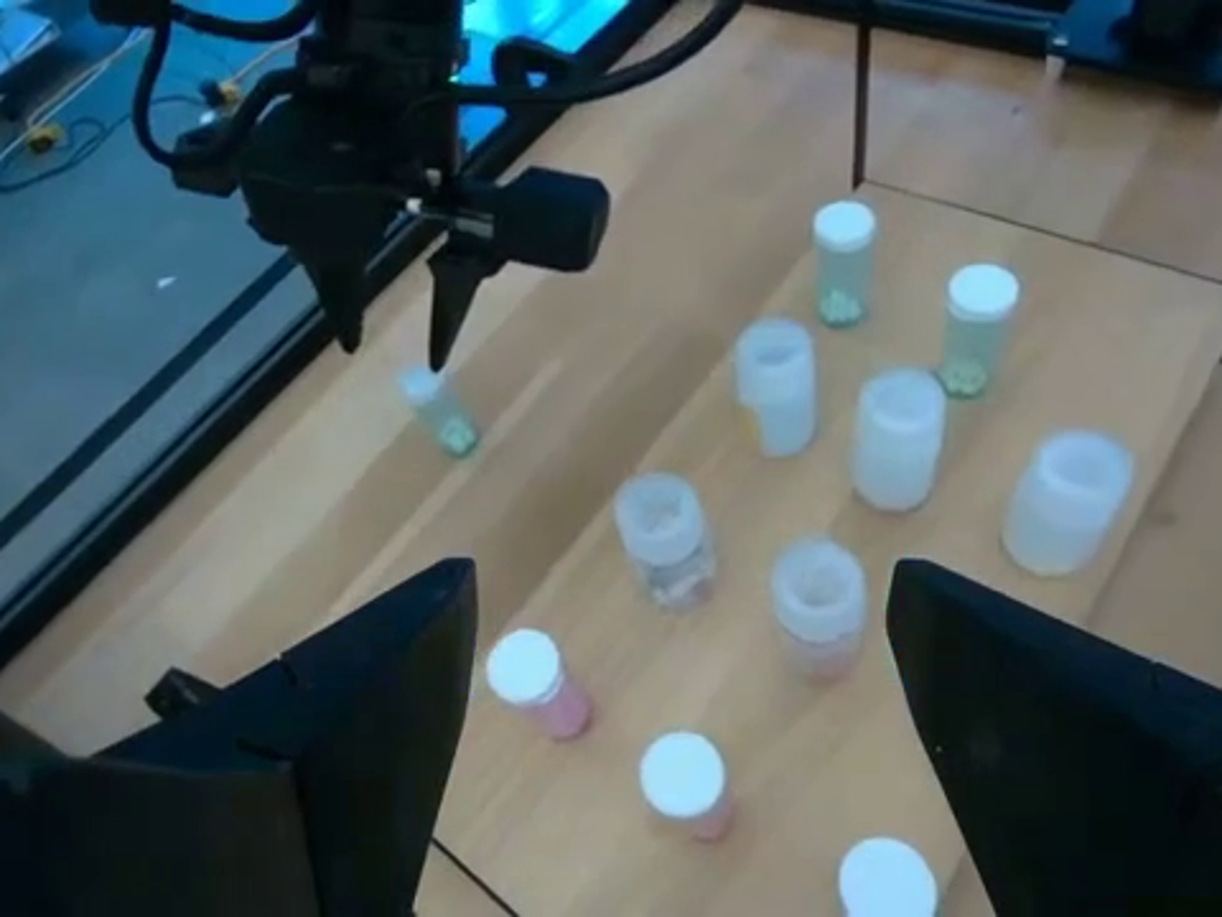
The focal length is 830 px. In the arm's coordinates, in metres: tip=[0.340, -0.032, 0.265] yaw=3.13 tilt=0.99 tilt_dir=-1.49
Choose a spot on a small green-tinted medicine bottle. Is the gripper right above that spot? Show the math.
Small green-tinted medicine bottle: pixel (441, 416)
Where the gripper would land: (729, 914)
Offset right in the picture ≈ -0.136 m
Offset up in the picture ≈ 0.244 m
Picture right, in the arm's axes = (cos(yaw), sin(yaw)) = (cos(3.13), sin(3.13)) = (-1.000, 0.012)
Picture up, in the arm's axes = (-sin(yaw), cos(yaw)) = (-0.012, -1.000)
Move = offset right · picture right + offset up · picture up = -0.136 · (-1.000, 0.012) + 0.244 · (-0.012, -1.000) = (0.133, -0.246) m
Goal = tip + move = (0.340, -0.032) + (0.133, -0.246) = (0.473, -0.278) m
Length of the move = √(0.133² + (-0.246)²) = 0.280 m
Lined up (within 0.02 m)? 0.280 ≥ 0.02, so no
